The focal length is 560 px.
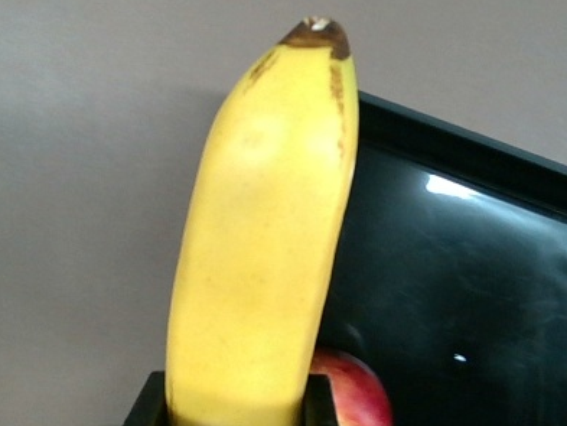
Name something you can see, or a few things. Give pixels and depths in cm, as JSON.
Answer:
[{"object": "apple", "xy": [355, 393], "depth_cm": 29.1}, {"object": "banana", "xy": [261, 251], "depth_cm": 12.7}, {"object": "box", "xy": [528, 169], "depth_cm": 26.2}]

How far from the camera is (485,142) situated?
0.789 feet

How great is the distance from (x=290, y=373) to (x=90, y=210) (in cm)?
25.0

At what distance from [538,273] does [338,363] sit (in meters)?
0.140

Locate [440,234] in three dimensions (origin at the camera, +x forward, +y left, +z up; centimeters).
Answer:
(34.4, -9.6, -1.3)

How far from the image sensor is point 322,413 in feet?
0.451

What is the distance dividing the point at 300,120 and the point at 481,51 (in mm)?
251

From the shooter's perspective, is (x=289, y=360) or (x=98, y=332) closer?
(x=289, y=360)

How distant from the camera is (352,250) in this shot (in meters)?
0.346

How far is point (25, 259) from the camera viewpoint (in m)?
0.352

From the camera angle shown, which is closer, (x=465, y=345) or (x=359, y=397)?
(x=359, y=397)

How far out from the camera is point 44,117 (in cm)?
34.4

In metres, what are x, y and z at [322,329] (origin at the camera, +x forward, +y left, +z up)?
(0.351, -0.024, -0.073)

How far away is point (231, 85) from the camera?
339 mm

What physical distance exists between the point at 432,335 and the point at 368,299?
0.046 m

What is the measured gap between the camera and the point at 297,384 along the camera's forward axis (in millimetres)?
137

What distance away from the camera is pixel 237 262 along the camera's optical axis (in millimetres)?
129

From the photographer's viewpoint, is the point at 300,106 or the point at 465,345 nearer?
the point at 300,106
